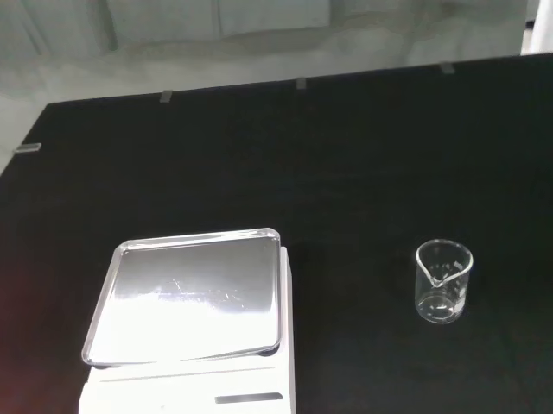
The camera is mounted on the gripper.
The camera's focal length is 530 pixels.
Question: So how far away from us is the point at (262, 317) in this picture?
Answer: 49.4 centimetres.

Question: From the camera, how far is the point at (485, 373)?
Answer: 51.0 centimetres.

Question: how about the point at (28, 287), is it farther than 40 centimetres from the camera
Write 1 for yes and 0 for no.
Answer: 1

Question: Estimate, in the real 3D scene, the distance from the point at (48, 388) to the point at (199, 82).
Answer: 85.4 centimetres.

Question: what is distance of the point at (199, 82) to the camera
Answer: 125.3 centimetres.

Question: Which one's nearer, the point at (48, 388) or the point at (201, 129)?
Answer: The point at (48, 388).

